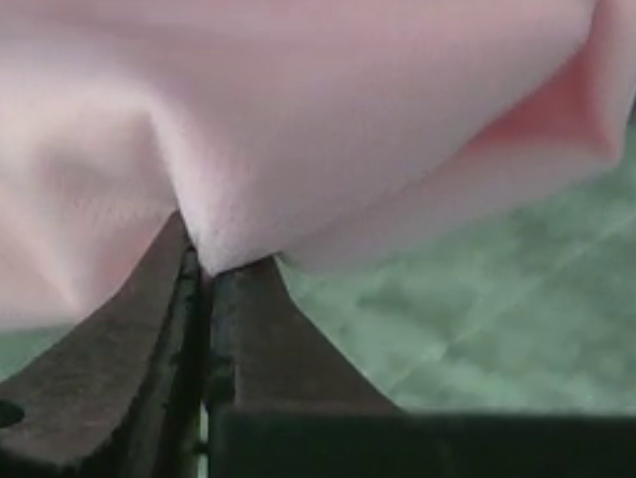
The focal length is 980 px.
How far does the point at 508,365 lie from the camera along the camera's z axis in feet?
0.88

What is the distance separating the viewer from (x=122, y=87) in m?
0.14

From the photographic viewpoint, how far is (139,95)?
13.9 cm

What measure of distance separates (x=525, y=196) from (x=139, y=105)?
116 millimetres

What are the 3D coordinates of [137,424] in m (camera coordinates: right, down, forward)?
(-0.014, 0.014, 0.075)

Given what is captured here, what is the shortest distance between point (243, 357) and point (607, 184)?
169mm

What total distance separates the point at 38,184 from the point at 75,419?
0.292 ft

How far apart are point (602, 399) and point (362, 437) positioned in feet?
0.78

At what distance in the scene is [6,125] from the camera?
0.15 meters

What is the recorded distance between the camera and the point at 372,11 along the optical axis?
0.20 meters

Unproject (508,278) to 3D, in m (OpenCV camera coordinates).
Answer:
(0.049, 0.010, 0.259)

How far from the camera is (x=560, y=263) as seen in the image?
252 millimetres

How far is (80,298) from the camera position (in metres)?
0.16

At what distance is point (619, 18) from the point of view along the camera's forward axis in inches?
8.31

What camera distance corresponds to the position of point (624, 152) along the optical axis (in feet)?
0.77

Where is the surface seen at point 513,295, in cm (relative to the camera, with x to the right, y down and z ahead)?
(5.0, 1.4, 26.0)
